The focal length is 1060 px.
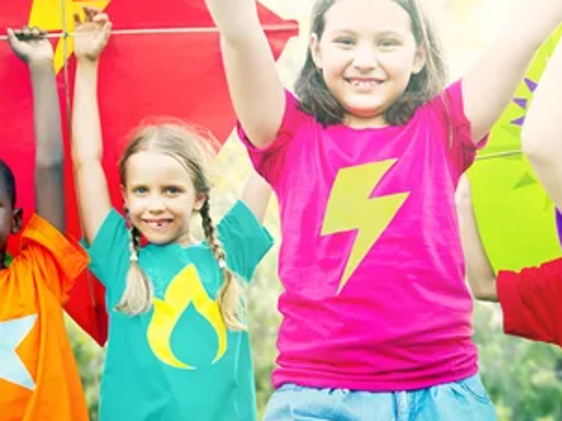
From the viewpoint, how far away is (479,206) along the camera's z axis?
138 inches

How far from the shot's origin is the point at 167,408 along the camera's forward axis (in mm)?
3164

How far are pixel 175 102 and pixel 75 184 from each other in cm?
43

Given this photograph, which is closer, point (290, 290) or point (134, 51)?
point (290, 290)

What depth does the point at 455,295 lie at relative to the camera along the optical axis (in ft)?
9.44

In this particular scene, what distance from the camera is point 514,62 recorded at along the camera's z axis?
2866 millimetres

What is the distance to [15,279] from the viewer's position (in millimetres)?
3308

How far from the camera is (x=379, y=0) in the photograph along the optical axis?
2.98 meters

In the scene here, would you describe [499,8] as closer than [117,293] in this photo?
No

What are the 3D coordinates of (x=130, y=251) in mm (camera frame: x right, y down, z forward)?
(-469, 128, 3336)

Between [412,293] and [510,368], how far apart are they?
657 cm

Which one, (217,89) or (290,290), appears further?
(217,89)

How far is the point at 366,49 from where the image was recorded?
9.69 feet

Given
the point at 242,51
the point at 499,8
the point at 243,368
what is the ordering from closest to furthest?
1. the point at 242,51
2. the point at 243,368
3. the point at 499,8

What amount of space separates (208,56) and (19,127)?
0.68m

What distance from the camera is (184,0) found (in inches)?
141

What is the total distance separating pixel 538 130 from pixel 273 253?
14.1 ft

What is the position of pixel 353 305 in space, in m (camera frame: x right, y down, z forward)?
(0.19, 0.25, 2.82)

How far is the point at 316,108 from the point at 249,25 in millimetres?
368

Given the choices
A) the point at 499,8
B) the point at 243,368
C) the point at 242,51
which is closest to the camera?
the point at 242,51

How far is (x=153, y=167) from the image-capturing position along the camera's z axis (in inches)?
133

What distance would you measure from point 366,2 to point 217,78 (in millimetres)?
771

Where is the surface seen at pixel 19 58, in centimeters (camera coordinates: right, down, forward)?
(-87, -50, 357)
